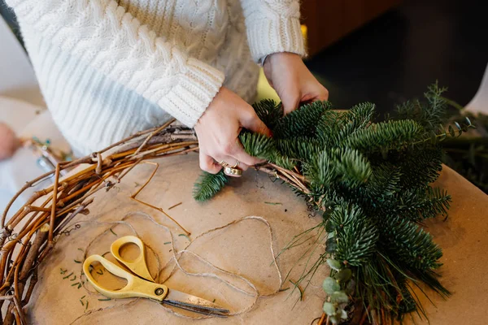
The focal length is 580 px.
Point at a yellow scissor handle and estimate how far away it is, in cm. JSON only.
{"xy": [131, 284], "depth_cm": 73.2}
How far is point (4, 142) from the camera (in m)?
1.082
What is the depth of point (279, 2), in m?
0.877
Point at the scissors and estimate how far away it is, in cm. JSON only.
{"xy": [145, 281], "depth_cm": 73.5}
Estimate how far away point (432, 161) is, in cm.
76.1
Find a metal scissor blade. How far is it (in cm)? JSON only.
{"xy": [193, 303], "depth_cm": 71.4}
